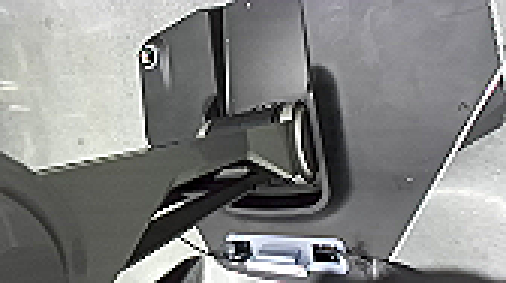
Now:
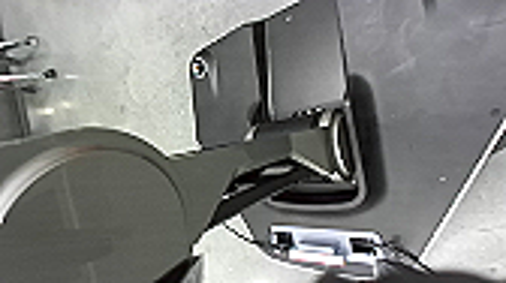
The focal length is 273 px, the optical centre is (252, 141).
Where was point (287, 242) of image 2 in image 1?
[245, 251]
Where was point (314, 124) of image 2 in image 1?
[275, 119]
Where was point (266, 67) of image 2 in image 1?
[224, 57]
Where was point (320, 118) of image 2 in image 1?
[281, 112]
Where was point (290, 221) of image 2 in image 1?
[249, 228]
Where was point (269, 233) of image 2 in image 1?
[225, 243]
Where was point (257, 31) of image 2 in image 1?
[214, 18]
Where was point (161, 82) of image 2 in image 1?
[110, 76]
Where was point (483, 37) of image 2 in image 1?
[450, 28]
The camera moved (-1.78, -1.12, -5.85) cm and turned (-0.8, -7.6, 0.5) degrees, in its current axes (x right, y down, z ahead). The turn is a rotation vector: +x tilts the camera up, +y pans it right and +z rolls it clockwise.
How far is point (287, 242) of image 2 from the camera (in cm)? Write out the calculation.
In image 1: (245, 251)
Lens distortion: small
Without the rotation = (245, 251) rotated by (0.8, 7.6, -0.5) degrees = (282, 247)
Disparity in x = 282 - 287 = -5 px, too small to triangulate
Depth by eye ≈ 56.7 cm
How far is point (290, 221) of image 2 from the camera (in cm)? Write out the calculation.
In image 1: (249, 228)
Lens distortion: small
Without the rotation = (249, 228) rotated by (0.8, 7.6, -0.5) degrees = (286, 224)
Disparity in x = 286 - 290 = -4 px, too small to triangulate
Depth by eye ≈ 56.4 cm
